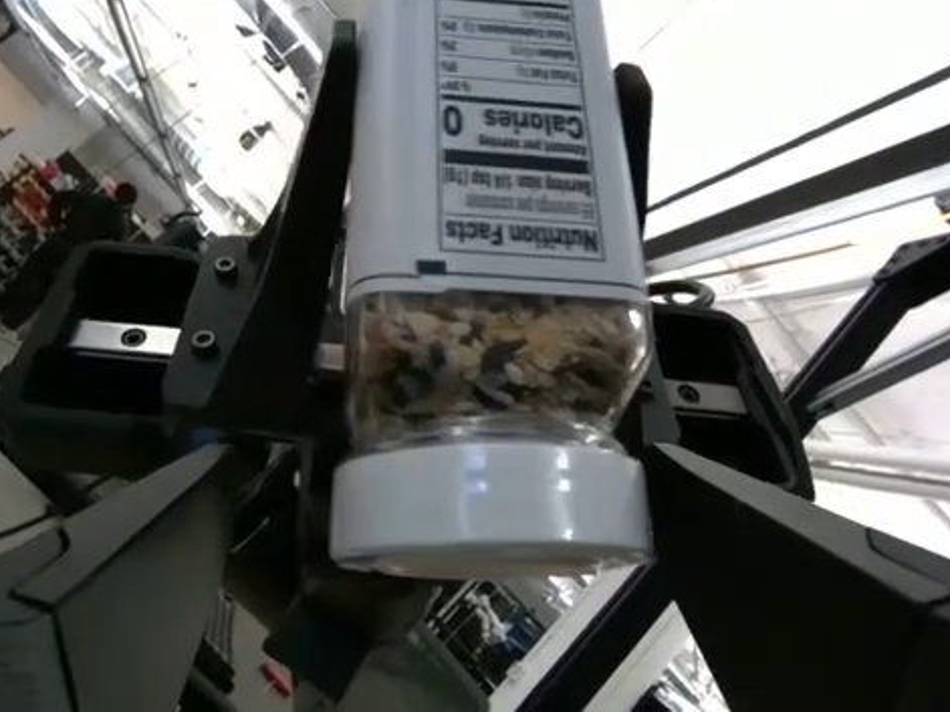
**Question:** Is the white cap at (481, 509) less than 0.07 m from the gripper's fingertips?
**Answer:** yes

